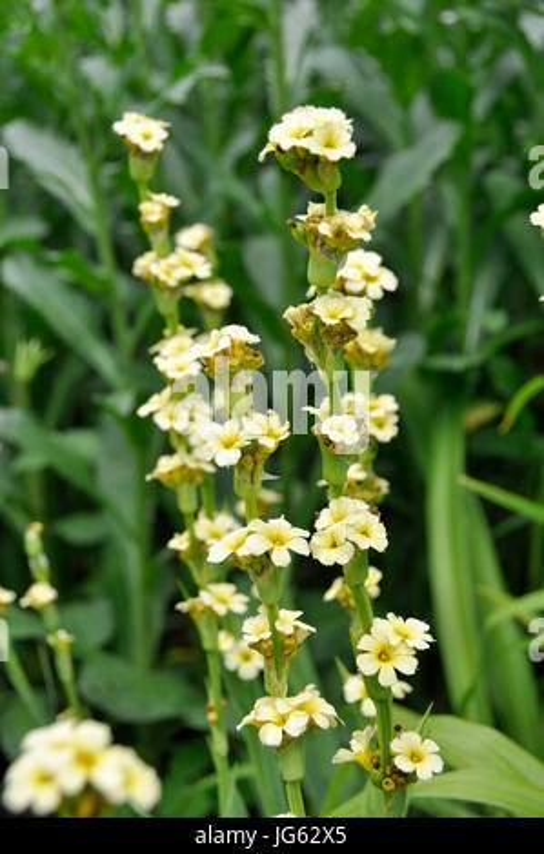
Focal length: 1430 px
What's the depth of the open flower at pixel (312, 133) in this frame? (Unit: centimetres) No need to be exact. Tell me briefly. Roughly 46 centimeters.
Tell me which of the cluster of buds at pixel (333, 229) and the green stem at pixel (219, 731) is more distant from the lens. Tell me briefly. The green stem lies farther out.
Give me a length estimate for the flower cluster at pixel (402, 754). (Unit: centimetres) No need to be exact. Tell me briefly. I make the flower cluster at pixel (402, 754) about 3 centimeters.
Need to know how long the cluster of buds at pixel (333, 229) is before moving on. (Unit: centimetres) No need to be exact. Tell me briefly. close to 3 centimeters
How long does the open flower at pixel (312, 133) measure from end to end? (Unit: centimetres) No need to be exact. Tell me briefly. It comes to about 3 centimeters.
